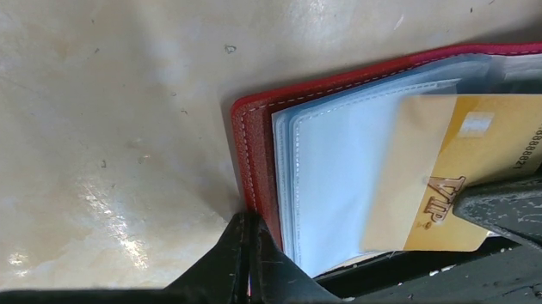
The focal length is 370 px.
Operator: How far are you from the red card holder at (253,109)? Measure from the fingertips.
Robot: 2.2 inches
